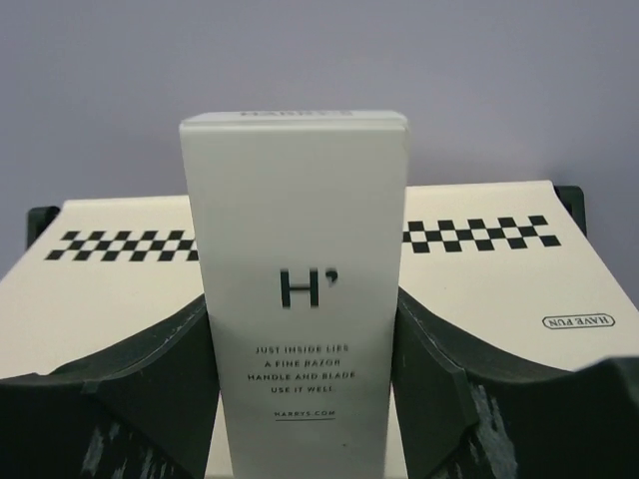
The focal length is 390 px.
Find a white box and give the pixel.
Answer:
(295,248)

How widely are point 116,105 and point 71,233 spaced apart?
0.130 m

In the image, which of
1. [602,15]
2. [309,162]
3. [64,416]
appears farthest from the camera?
[602,15]

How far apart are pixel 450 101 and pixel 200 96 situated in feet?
0.734

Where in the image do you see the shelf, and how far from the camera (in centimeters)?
(100,288), 29.5 centimeters

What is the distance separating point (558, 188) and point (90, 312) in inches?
15.48

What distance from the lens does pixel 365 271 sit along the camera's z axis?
0.110 metres

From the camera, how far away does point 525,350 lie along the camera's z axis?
23.0 cm

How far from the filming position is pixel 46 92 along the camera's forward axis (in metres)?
0.377

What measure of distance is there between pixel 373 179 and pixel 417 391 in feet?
0.177

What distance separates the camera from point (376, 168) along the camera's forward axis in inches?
3.89

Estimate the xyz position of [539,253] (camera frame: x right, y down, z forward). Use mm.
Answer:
(161, 9, 287)

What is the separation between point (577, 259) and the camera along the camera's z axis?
279 millimetres

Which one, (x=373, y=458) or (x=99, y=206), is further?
(x=99, y=206)

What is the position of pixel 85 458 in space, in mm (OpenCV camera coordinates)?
(-37, 34, 60)

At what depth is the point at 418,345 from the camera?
0.094 metres

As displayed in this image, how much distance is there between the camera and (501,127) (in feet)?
1.081

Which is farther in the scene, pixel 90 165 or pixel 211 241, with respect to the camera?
pixel 90 165

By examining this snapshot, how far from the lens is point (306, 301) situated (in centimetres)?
11.2
